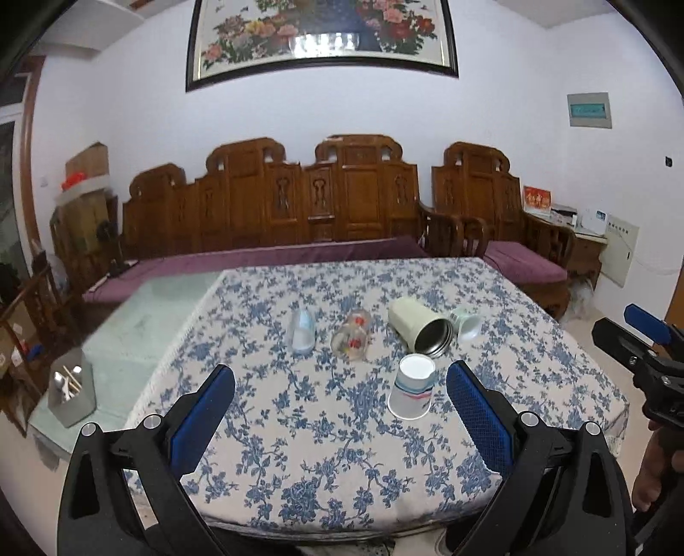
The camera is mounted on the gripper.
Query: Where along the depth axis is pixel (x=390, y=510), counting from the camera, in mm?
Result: Its depth is about 231 millimeters.
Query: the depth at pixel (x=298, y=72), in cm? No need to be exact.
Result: That's 118 centimeters.
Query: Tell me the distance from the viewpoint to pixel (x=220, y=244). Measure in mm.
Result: Looks like 1514 millimeters.
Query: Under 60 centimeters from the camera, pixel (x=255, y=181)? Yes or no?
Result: no
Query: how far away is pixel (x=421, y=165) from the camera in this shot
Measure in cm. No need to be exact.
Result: Around 147 centimeters.
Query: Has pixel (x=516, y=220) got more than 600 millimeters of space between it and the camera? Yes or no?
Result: yes
